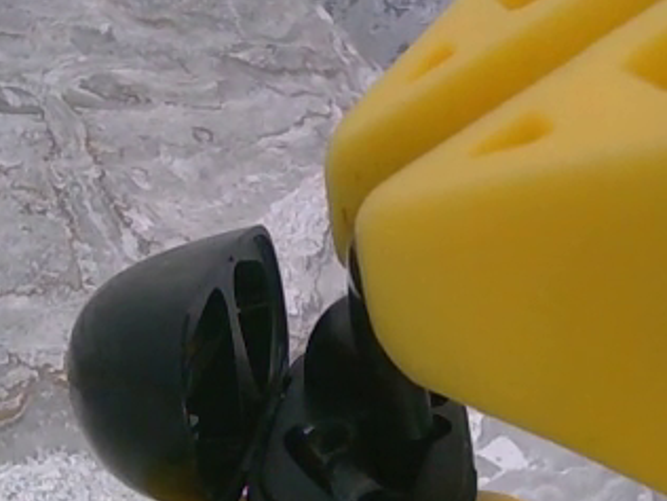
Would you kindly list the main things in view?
Yellow gripper fingers, open black case, grey marbled surface

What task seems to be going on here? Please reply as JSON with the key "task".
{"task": "handling a small black item at an open black case"}

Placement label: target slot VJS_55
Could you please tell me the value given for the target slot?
VJS_55

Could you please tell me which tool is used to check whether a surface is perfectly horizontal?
A spirit level

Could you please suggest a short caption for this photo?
Yellow gripper fingers at an open black case

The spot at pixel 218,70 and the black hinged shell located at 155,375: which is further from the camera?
The farther one is the spot at pixel 218,70.

